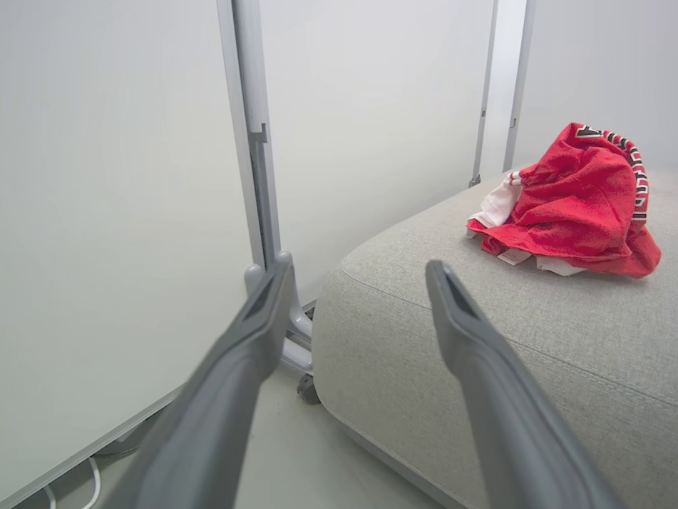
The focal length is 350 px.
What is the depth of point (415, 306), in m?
0.393
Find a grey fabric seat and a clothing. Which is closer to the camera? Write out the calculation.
Grey fabric seat: pixel (674, 358), depth ≈ 27.9 cm
Clothing: pixel (564, 215), depth ≈ 36.3 cm
Comparison: 27.9 < 36.3
Closer: grey fabric seat
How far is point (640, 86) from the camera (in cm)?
104.8
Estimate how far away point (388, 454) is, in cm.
45.4
